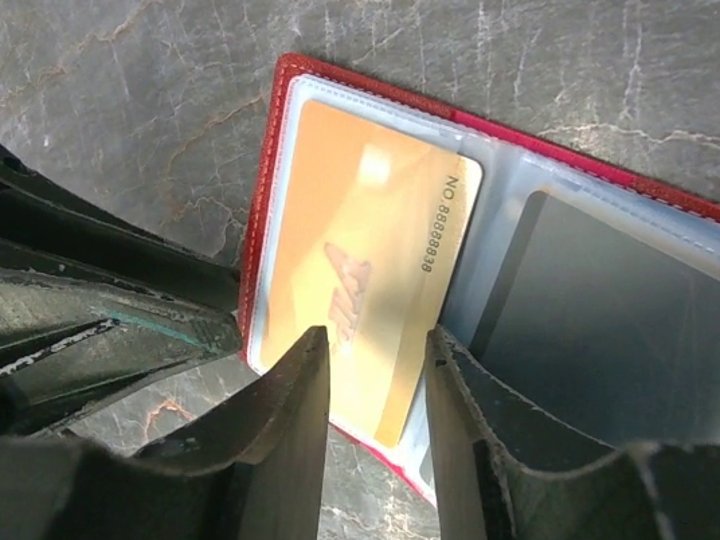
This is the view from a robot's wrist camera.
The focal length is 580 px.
gripper tip distance to the tan-orange card located at (380, 196) - 36 mm
lateral correction for the wallet located at (677, 324) - Right
